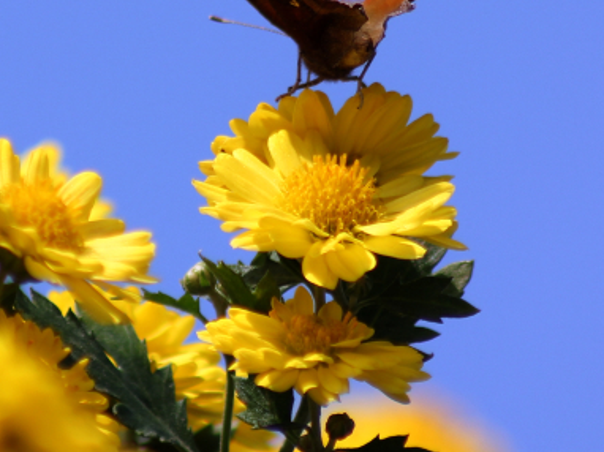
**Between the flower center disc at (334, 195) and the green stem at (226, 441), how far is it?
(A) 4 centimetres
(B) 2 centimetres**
A

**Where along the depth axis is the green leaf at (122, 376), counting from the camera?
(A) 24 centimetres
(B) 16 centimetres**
A

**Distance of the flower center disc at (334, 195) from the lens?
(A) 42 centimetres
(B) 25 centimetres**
B

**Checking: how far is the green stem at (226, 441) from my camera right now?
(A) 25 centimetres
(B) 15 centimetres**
A

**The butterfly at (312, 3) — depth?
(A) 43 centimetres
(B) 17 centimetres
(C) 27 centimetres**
C

